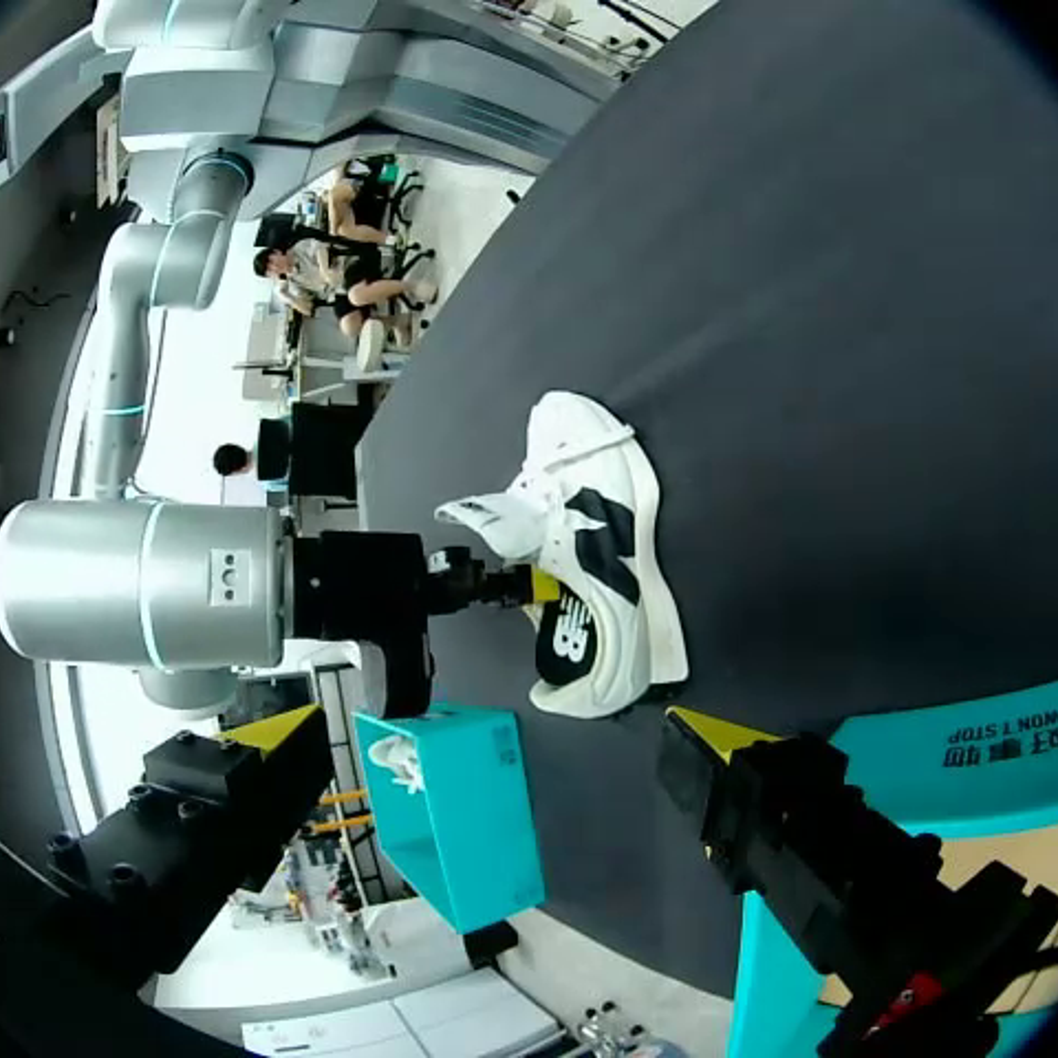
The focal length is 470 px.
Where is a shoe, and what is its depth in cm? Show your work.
Pixel: (576, 516)
Edge pixels: (526, 457), (646, 688)
Apparent size = sqrt((646 - 526)^2 + (688 - 457)^2) = 260 px
Physical size: about 21.2 cm
Distance from the camera = focal length * physical size / apparent size = 470 * 21.2 / 260 = 38.3 cm
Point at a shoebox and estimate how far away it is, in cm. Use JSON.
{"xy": [459, 836], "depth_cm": 48.7}
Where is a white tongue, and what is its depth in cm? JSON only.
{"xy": [503, 519], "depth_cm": 32.7}
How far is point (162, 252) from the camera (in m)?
0.398
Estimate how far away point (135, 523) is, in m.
0.191
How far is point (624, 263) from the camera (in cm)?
37.9
